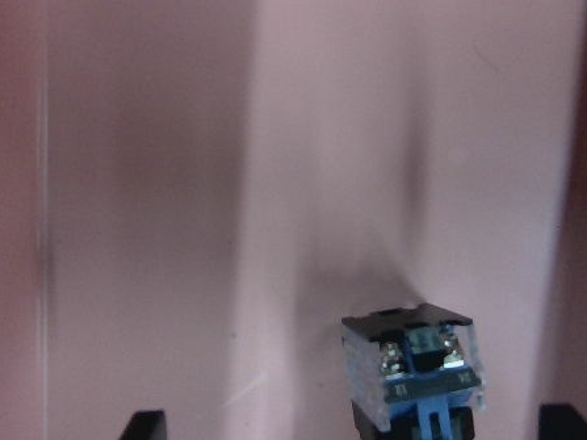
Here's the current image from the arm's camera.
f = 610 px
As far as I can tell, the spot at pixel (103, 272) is 18.7 centimetres from the camera.
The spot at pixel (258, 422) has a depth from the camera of 20.1 centimetres.
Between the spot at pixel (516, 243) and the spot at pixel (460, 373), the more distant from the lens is the spot at pixel (516, 243).
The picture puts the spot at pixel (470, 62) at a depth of 18.0 centimetres.
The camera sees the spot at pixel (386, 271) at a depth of 19.3 centimetres.
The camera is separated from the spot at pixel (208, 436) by 20.1 centimetres.
